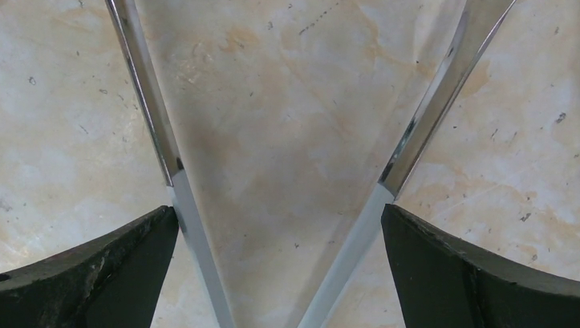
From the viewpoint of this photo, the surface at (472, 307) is 0.080 m away.
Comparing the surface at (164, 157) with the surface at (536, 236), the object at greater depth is the surface at (536, 236).
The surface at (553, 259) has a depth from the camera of 0.206 m.
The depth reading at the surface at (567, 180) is 0.192 m.
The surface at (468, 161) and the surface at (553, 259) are 0.091 m apart.
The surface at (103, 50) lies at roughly 0.146 m from the camera.
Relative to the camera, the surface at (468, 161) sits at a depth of 0.181 m.
